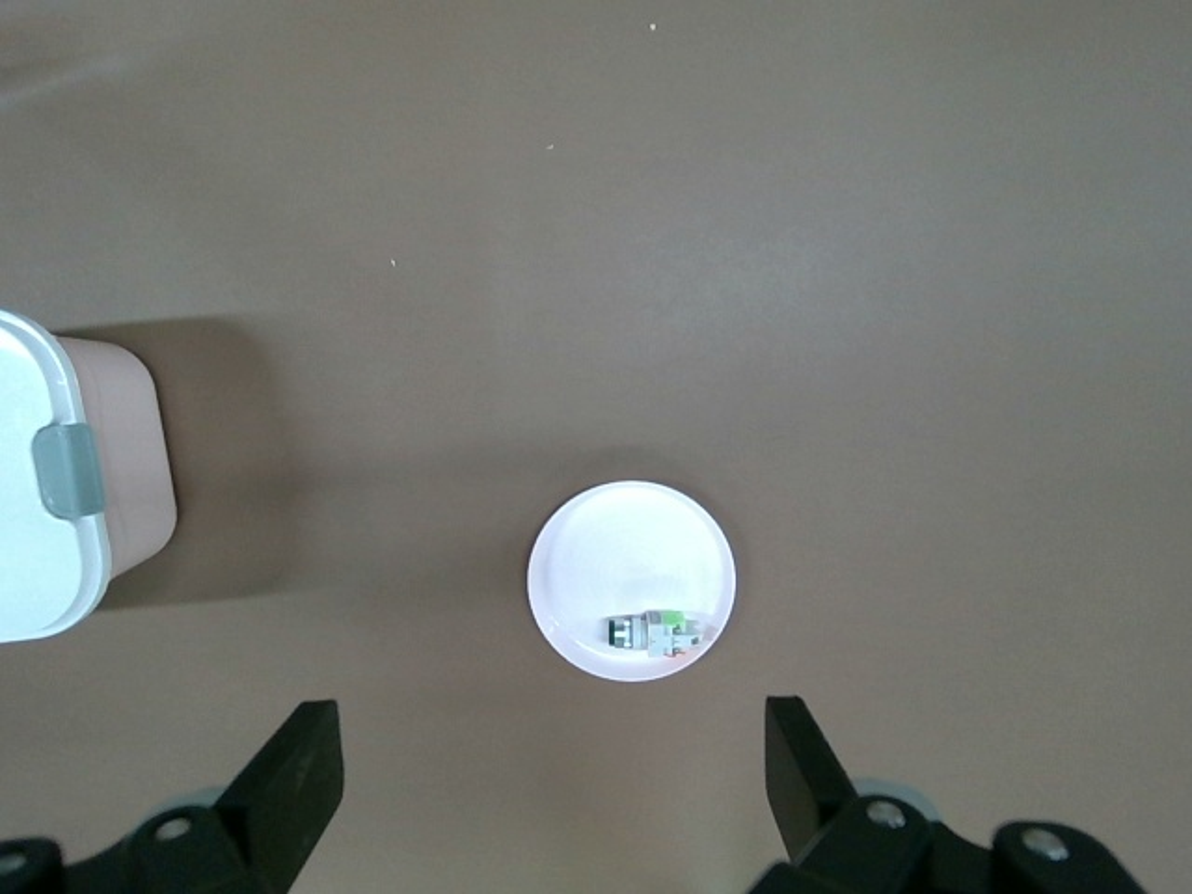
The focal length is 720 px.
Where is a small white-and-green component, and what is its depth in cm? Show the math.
Position in the image: (663, 634)
Endpoints: (609, 634), (701, 634)
Size in the image = 701 − 609 = 92 px
Real size ≈ 8.2 cm
Distance = focal length × real size / size in the image = 720 × 8.2 / 92 = 64.2 cm
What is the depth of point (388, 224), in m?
0.62
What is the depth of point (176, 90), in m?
0.61
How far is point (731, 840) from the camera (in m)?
0.69
